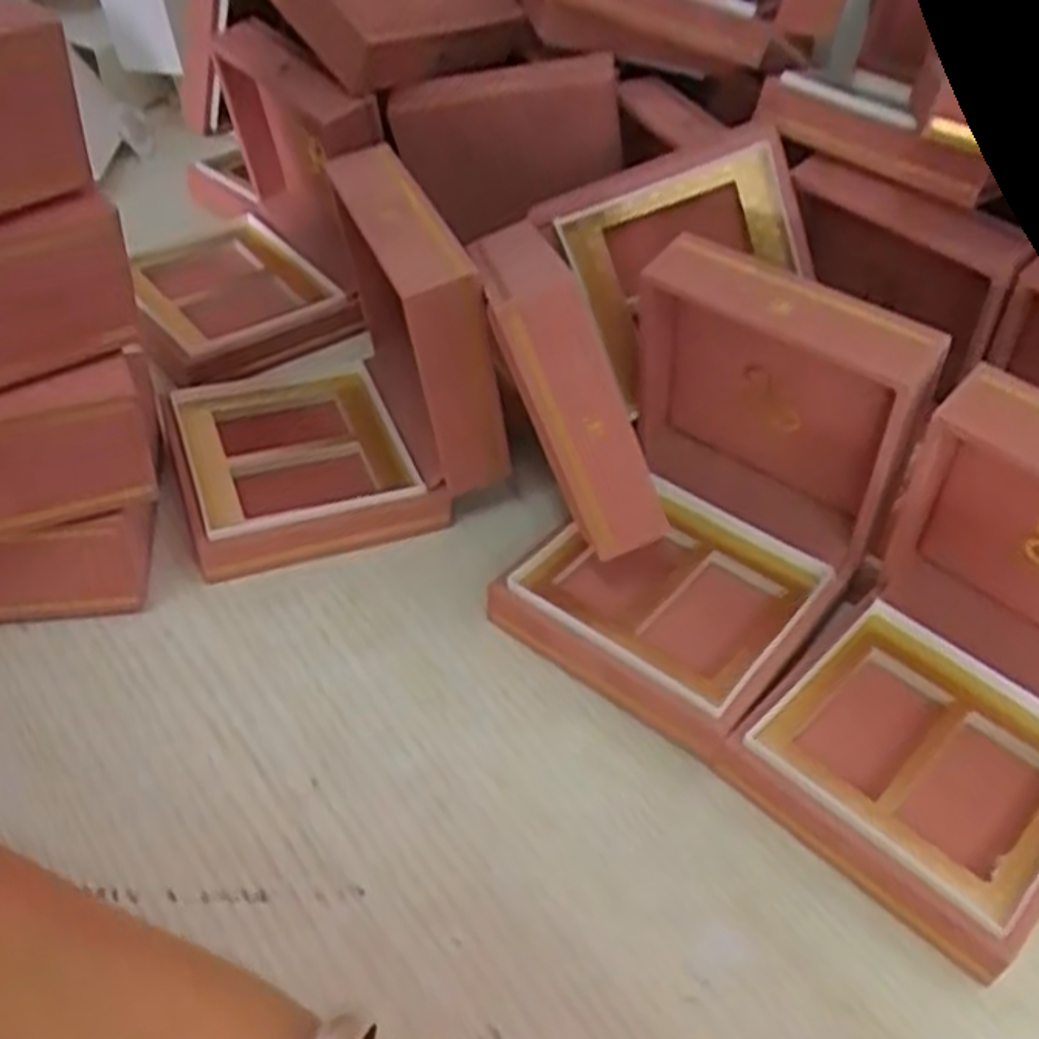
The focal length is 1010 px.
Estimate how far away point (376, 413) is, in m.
0.303
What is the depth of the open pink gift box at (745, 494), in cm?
31.2
